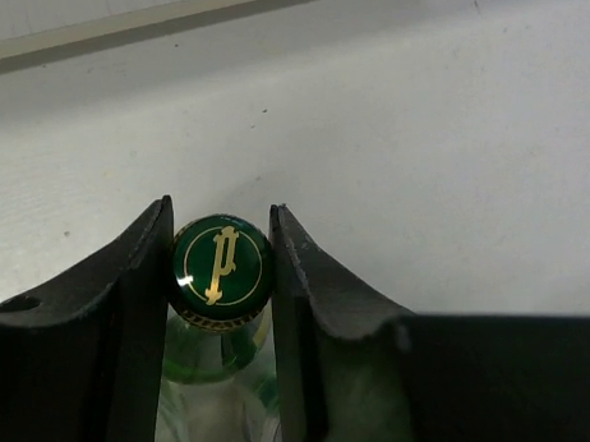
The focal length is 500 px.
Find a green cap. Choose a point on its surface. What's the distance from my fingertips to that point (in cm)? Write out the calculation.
Where the fingertips would meet: at (224, 214), depth ≈ 14.9 cm
Green cap: at (222, 266), depth ≈ 9.6 cm
Forward = object depth - fingertip depth = 9.6 - 14.9 = -5.3 cm
Right of the fingertips ≈ 0.2 cm
Down from the fingertips ≈ 0.4 cm
Total distance = √(forward² + right² + down²) = √((-5.3)² + 0.2² + 0.4²) = 5.3 cm
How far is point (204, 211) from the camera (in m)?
0.317
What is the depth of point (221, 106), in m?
0.340
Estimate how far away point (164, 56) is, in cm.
34.6
